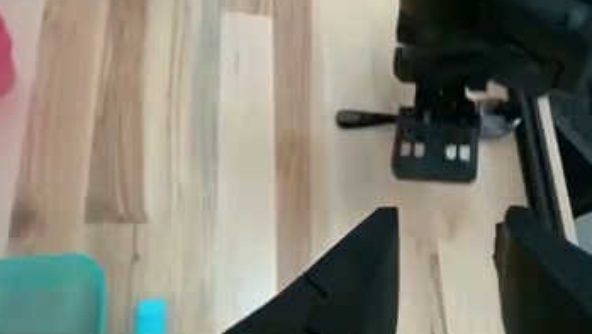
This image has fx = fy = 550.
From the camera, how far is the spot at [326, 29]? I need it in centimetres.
49.5 cm

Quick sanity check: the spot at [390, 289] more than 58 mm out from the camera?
yes

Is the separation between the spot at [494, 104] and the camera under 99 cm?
yes

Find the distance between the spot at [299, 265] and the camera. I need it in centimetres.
42.3 cm

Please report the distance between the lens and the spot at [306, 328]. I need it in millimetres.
63 mm

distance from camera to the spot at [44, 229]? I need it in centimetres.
40.4 cm

